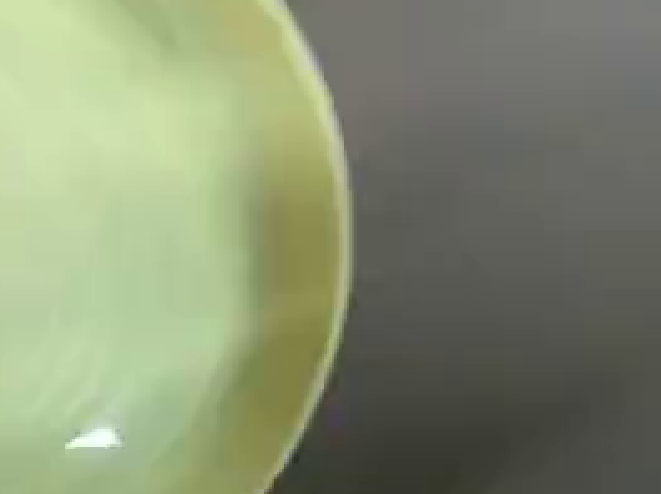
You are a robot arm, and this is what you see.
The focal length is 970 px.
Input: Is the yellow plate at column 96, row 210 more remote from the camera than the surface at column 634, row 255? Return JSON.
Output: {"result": false}
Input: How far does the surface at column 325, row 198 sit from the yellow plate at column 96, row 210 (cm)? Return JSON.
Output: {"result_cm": 4}
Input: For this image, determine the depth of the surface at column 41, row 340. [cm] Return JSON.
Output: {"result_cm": 18}
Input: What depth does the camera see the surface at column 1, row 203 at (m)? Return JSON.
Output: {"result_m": 0.17}
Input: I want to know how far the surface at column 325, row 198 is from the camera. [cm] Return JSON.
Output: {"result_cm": 19}
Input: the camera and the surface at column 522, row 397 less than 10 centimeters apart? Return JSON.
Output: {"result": false}
